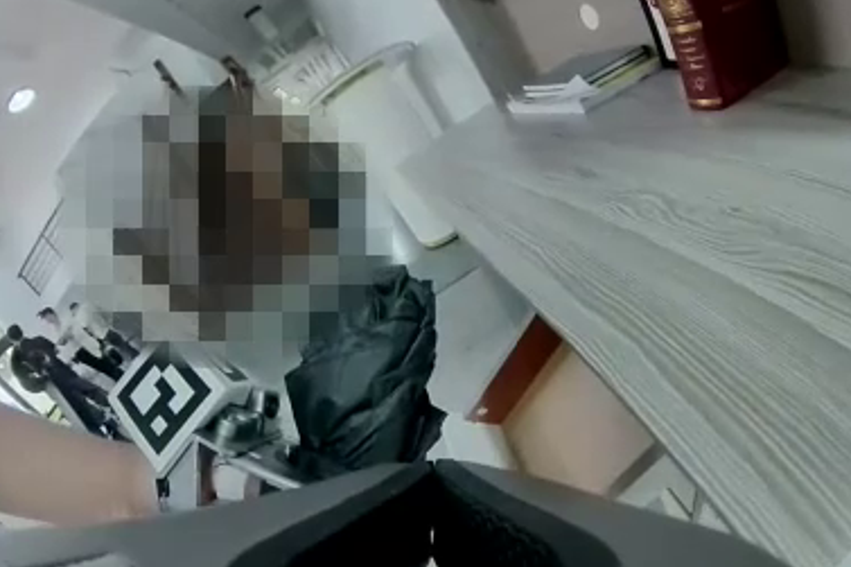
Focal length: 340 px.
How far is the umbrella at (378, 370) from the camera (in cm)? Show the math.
Actual size ≈ 9.7 cm
Opposite edges: (285, 378), (434, 366)
Size in the image = √((434 − 285)² + (378 − 366)²) = 149 px
Depth = focal length × actual size / size in the image = 340 × 9.7 / 149 = 22.1 cm
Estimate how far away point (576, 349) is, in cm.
18.1
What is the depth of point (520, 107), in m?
0.620
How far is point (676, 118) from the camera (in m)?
0.297
